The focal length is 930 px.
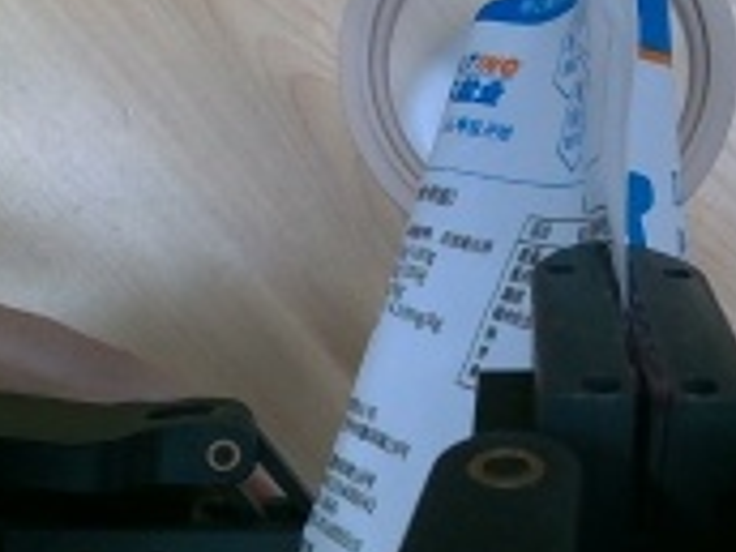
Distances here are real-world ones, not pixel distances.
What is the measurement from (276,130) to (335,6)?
0.133ft

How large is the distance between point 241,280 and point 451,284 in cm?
15.8

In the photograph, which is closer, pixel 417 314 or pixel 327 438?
pixel 417 314

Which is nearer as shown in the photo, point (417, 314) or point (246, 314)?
point (417, 314)

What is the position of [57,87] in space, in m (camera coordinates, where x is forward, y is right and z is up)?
(0.294, -0.089, 0.055)

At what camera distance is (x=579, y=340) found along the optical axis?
3.41 inches

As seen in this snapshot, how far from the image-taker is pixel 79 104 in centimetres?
29.3

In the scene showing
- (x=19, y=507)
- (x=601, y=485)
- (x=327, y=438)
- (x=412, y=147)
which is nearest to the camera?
(x=601, y=485)

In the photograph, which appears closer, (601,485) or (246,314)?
(601,485)

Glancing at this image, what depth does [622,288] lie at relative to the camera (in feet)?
0.325

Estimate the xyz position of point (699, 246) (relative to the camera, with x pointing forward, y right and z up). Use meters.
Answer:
(0.263, 0.098, 0.009)

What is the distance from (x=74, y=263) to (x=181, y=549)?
0.179m

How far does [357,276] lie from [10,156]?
0.354 feet

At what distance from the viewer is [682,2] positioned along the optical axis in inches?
6.96

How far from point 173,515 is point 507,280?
0.056 metres

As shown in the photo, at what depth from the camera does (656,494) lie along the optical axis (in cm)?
7.8

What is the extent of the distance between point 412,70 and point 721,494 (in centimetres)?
13.0

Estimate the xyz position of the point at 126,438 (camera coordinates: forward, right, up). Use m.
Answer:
(0.123, -0.029, -0.020)

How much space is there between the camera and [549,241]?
129 millimetres

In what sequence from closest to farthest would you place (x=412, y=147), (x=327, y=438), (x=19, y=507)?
(x=19, y=507) < (x=412, y=147) < (x=327, y=438)

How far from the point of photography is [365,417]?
0.134 m

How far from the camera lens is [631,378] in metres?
0.080

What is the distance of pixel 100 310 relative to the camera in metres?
0.291
